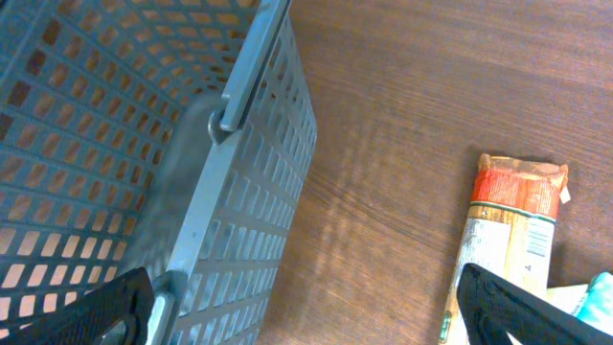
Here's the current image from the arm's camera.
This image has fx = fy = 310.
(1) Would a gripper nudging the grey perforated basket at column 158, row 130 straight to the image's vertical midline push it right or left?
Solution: right
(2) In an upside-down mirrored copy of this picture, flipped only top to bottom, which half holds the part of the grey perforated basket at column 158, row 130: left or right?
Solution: left
